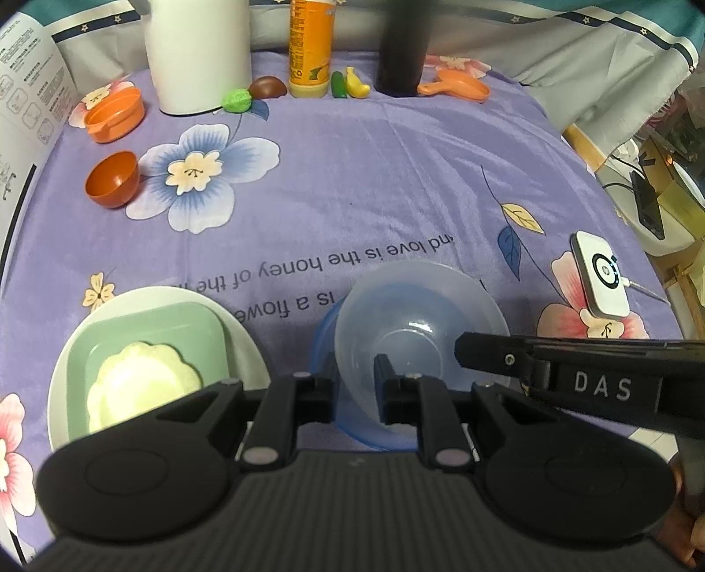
Compute the depth of the green square plate at <176, 335> in camera coordinates. Answer in cm. Roughly is fine. Write numbers in words.
Twenty-one centimetres.

Compute the depth of pixel <586, 206> in camera coordinates. Answer in cm. Roughly is fine. Write numbers in words.
Thirty-five centimetres.

Compute the depth of the small orange bowl at <113, 178> in camera coordinates. Answer in cm. Roughly is fine. Write numbers in words.
Twenty-six centimetres.

